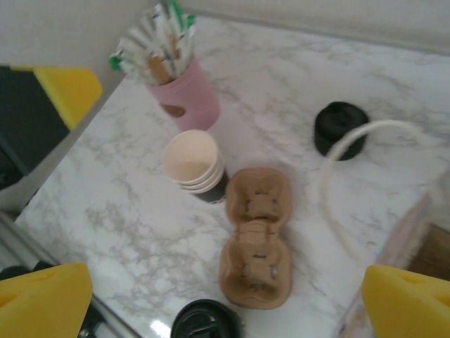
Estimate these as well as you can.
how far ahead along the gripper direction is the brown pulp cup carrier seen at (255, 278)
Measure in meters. Approximately 0.256 m.
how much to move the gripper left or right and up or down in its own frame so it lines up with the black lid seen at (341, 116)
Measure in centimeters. Shift 18.8 cm right and 3.6 cm down.
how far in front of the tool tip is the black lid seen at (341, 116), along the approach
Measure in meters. Close to 0.386 m.
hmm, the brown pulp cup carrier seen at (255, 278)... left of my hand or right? Going by the photo, right.
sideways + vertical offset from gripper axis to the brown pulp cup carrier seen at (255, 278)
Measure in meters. Go 0.045 m right and 0.263 m down.
